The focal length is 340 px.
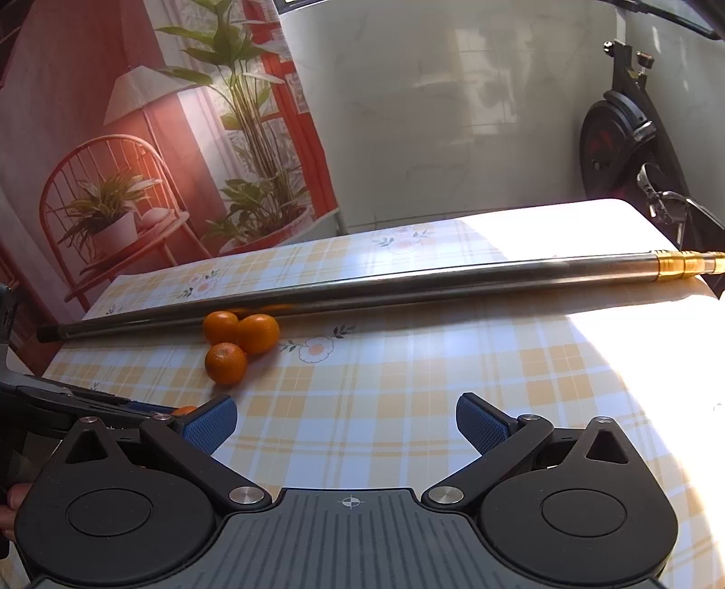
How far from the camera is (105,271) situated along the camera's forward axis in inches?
31.60

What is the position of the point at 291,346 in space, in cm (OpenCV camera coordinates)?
(-5.1, 2.7, 30.2)

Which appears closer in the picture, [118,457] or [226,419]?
[118,457]

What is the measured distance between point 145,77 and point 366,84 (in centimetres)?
77.2

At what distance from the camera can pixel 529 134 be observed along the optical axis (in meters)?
1.055

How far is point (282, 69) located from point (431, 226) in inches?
33.96

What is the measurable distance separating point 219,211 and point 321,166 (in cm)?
38.3

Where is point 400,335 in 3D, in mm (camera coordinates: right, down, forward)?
(43, 15, 275)

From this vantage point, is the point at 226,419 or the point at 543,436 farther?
the point at 226,419

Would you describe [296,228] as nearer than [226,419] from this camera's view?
No

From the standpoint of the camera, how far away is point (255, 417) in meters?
0.253

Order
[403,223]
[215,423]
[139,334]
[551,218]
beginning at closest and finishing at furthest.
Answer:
[215,423] → [551,218] → [139,334] → [403,223]

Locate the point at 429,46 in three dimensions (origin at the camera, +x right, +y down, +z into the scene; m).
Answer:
(0.293, -0.967, 0.900)

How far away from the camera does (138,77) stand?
606mm

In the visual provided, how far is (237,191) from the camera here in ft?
3.160

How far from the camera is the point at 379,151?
1.216 metres

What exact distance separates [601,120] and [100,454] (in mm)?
1297

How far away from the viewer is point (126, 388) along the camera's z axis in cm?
31.8

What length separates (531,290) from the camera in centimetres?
26.0

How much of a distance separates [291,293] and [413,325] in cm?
11.7

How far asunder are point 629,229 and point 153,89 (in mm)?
1076

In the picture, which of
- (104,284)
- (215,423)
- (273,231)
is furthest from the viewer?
(273,231)

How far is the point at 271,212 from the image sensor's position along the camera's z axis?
1.052m
